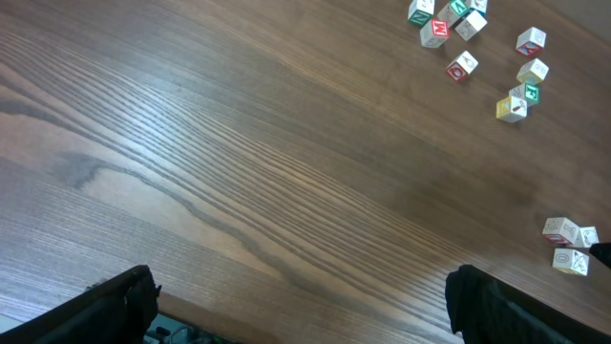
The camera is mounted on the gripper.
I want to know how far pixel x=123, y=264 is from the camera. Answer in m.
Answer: roughly 0.356 m
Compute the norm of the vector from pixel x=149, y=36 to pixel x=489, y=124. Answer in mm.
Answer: roughly 528 mm
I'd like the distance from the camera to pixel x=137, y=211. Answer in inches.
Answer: roughly 14.6 in
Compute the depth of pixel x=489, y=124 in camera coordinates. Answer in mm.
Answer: roughly 503 mm
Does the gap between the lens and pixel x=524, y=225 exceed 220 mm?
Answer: yes
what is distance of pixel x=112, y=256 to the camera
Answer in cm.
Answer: roughly 35.5 cm
